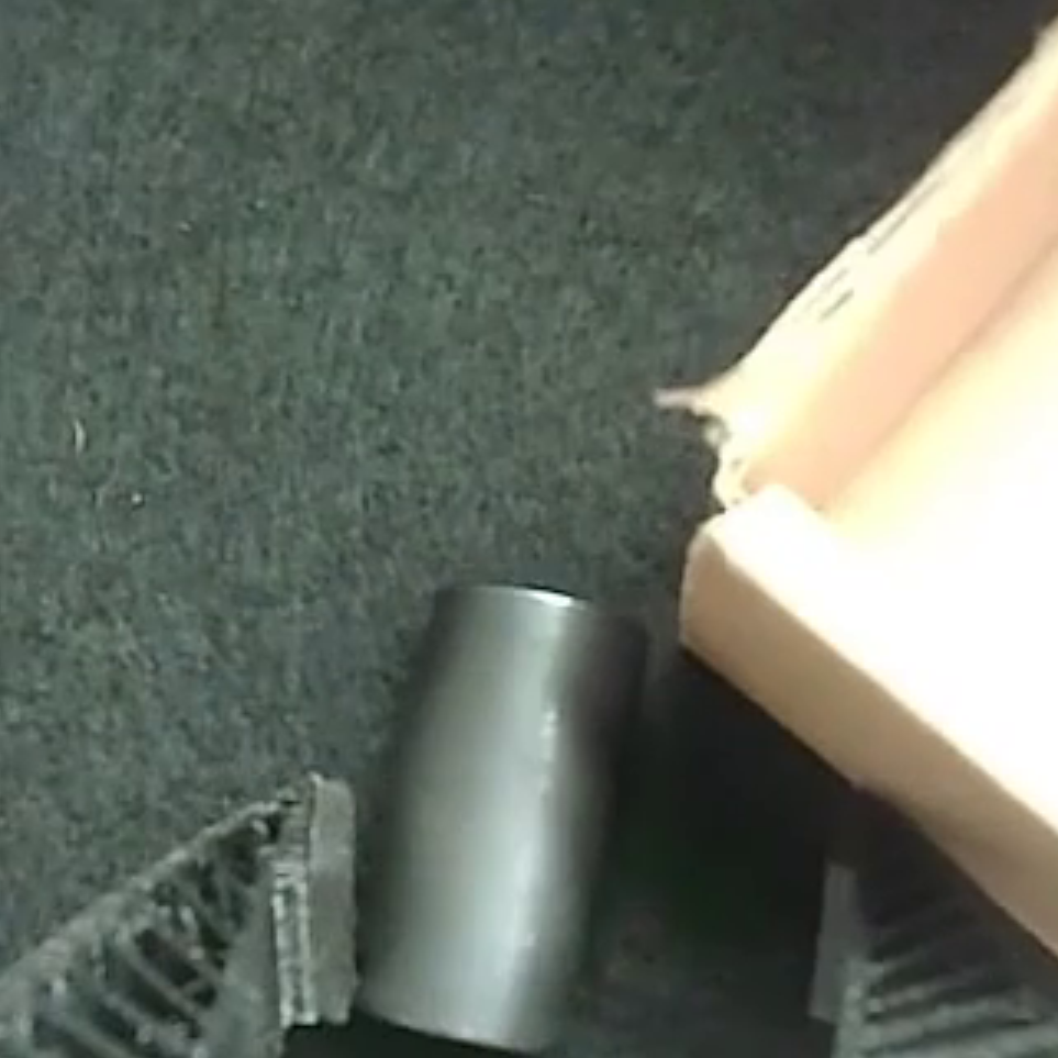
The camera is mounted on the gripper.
Input: Depth reading at the dark sleeve?
Output: about 122 mm
Input: the dark sleeve, width
Output: about 21 mm
Input: How long is the dark sleeve, measured along its longest visible side?
Output: about 37 mm
